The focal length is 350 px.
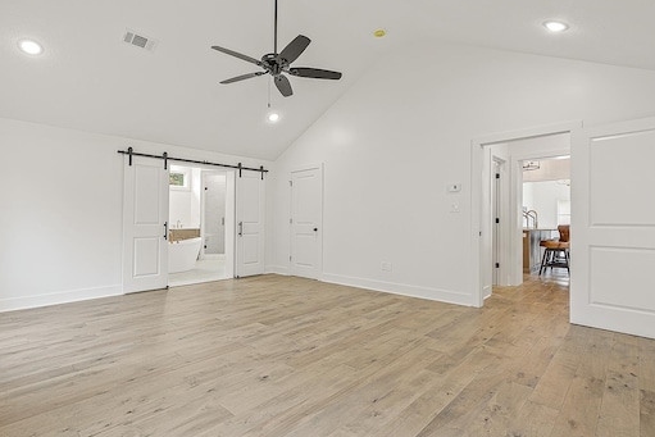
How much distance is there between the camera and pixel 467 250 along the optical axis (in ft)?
15.2

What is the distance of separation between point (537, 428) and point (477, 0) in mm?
3174

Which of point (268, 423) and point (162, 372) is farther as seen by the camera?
point (162, 372)

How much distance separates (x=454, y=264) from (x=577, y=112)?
7.17 feet

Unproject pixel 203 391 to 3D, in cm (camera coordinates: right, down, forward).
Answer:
(-82, 114, 219)

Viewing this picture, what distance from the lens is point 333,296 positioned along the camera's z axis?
16.7 feet

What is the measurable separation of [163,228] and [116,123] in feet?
5.65

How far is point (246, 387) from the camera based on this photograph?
225cm

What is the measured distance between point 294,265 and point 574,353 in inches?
196

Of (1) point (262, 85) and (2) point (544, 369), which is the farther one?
(1) point (262, 85)

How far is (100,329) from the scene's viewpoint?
3460 mm

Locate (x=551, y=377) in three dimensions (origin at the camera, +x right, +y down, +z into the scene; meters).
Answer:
(1.60, 1.15, 2.48)

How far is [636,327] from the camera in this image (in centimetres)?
341

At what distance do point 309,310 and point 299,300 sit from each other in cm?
60

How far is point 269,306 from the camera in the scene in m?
4.47

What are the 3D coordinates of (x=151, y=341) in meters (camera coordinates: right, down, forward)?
(-1.64, 1.15, 3.13)

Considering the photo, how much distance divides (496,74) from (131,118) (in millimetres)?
5002

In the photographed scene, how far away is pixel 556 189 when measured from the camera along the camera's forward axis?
34.9ft

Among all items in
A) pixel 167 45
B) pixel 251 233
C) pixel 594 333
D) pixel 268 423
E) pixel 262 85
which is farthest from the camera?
pixel 251 233

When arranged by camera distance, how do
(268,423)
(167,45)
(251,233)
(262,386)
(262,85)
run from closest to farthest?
(268,423) → (262,386) → (167,45) → (262,85) → (251,233)

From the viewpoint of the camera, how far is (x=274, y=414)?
6.35 ft

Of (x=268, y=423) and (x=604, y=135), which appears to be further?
(x=604, y=135)

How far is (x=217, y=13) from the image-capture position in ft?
13.1
